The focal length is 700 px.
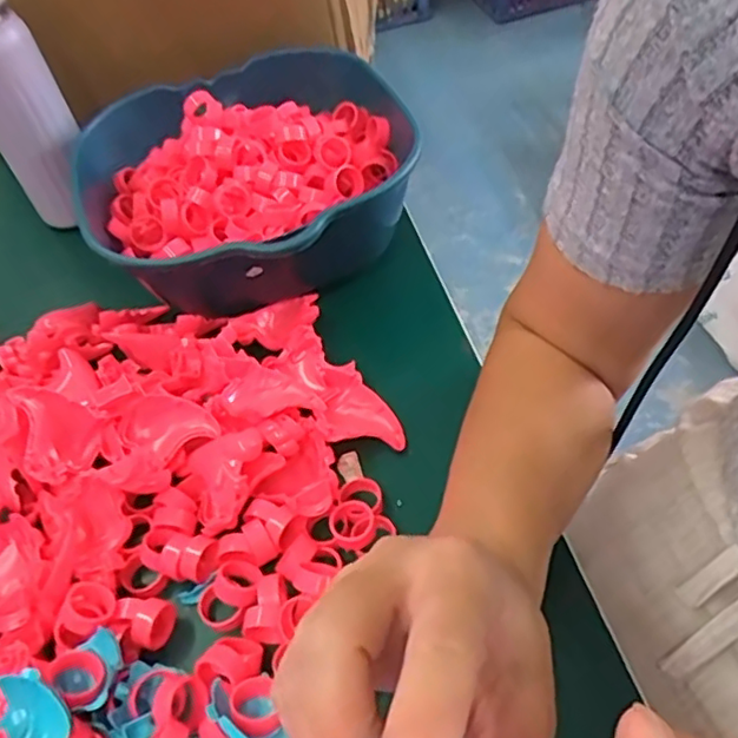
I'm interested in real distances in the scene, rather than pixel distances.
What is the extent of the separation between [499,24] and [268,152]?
242.8 cm

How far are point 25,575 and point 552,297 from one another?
33.3 cm

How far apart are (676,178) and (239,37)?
2.201 ft

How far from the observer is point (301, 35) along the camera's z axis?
913mm

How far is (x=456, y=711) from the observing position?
0.539 ft

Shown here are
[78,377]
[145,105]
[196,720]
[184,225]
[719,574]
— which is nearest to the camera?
[196,720]

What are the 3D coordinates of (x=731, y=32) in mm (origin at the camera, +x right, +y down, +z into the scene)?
(116, -107, 223)

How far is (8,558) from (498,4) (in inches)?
108.25

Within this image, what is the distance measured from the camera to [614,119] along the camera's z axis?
27.3cm

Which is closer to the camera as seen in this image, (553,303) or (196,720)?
(196,720)

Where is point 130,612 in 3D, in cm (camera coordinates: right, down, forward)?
(-12.6, 12.8, 36.9)

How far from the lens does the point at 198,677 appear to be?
337mm

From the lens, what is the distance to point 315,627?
186 millimetres

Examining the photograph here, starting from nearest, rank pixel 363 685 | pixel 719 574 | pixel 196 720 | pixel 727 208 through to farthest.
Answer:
pixel 363 685 → pixel 727 208 → pixel 196 720 → pixel 719 574

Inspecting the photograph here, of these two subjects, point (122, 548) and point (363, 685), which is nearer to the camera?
point (363, 685)

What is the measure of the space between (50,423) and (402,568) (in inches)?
11.40

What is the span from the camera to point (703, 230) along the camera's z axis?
297 mm

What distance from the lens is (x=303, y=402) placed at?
0.45 metres

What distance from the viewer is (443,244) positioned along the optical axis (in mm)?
1621

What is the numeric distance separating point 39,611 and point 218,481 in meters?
0.11

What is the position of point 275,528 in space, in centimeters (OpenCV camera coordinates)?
(-5.3, 9.0, 39.3)

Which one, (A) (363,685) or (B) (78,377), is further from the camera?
(B) (78,377)

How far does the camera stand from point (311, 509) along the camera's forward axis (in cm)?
39.3
